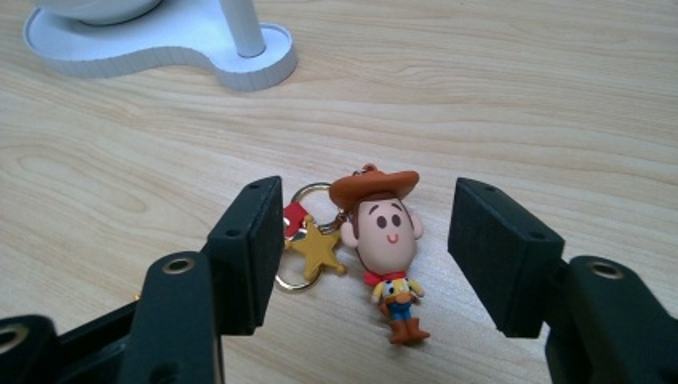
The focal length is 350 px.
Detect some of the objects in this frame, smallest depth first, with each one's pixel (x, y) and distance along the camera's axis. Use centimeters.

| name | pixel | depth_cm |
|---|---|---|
| cowboy figure keychain | [378, 224] | 14.3 |
| white plastic stand | [226, 39] | 24.8 |

